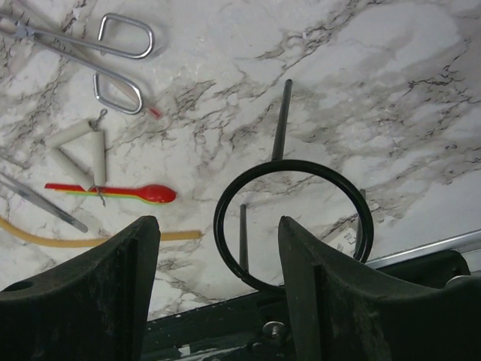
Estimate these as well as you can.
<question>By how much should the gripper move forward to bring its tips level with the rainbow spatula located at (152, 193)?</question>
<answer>11.3 centimetres.</answer>
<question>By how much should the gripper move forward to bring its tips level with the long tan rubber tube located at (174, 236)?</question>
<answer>9.2 centimetres.</answer>
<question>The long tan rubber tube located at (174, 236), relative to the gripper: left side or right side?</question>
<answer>Left.</answer>
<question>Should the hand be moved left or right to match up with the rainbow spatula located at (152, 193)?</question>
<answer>Left.</answer>
